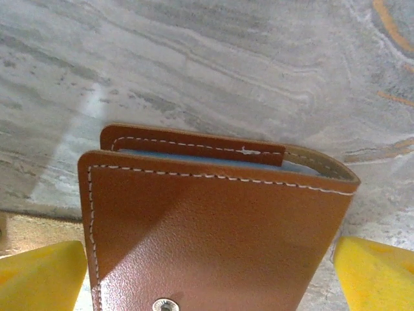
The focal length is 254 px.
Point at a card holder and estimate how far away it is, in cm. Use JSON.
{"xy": [213, 227], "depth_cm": 7.2}
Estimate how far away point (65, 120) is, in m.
0.08
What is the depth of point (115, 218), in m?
0.07
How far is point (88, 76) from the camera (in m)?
0.07
